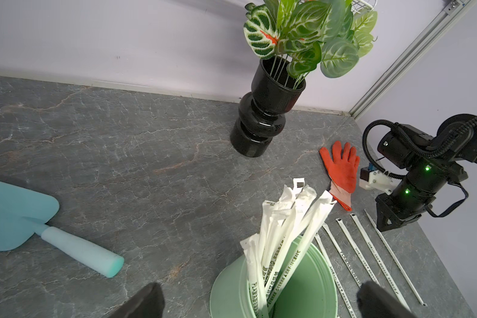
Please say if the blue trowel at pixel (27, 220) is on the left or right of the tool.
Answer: left
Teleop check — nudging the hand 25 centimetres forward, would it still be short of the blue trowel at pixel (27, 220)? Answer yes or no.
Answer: no
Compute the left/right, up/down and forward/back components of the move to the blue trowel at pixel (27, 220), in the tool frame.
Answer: left 29.6 centimetres, down 7.5 centimetres, forward 15.0 centimetres
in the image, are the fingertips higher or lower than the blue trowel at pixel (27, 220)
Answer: lower
